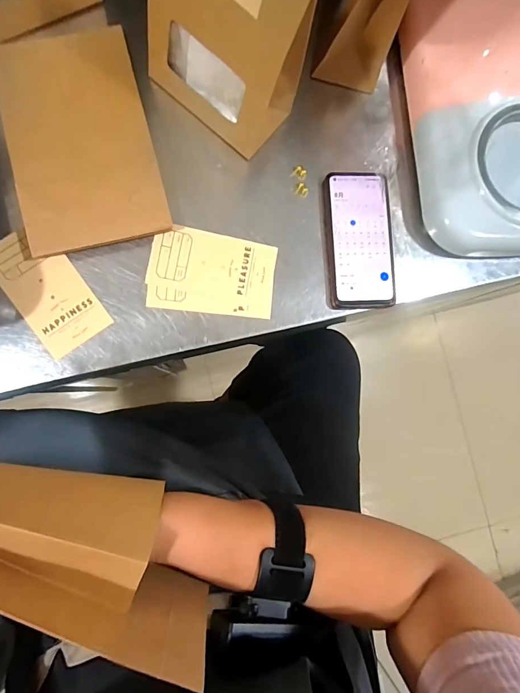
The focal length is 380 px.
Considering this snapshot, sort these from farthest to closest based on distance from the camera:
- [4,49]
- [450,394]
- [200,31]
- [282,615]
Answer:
[450,394], [4,49], [200,31], [282,615]

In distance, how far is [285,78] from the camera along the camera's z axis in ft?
1.339

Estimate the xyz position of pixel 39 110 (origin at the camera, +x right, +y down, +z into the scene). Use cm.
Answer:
(-23.9, -25.4, 40.8)

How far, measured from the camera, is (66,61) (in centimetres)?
42.5

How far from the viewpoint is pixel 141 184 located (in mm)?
412

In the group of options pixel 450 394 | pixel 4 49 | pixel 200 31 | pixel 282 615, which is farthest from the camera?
pixel 450 394

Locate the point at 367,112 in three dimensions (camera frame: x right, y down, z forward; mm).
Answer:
(132, -290, 494)

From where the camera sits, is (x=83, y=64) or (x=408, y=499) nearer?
(x=83, y=64)

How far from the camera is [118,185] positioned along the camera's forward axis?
0.410m

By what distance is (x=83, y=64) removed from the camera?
427 mm

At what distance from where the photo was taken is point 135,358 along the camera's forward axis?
0.408 meters

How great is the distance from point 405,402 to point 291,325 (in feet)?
3.828

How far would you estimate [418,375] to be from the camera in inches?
56.49

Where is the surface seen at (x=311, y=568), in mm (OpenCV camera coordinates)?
(33, 143, 243)

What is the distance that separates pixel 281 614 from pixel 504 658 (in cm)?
12.6

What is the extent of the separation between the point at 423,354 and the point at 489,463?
0.433 m

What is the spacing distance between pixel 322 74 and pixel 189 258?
0.915ft

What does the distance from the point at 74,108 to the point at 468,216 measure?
459 millimetres

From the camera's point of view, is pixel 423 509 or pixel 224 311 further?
pixel 423 509

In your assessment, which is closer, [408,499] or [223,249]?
[223,249]

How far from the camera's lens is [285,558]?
0.241 meters

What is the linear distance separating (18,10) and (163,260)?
0.305 metres

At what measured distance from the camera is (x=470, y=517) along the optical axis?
1361mm
